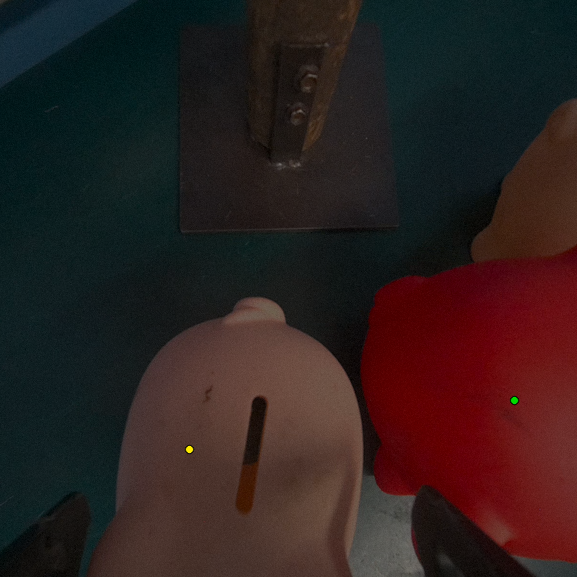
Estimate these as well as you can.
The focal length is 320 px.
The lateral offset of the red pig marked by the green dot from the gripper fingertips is 9 centimeters to the right.
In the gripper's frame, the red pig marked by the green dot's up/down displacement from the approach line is 1 centimeter up.
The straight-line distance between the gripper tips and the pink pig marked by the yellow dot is 2 centimeters.
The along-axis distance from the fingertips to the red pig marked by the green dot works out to 2 centimeters.
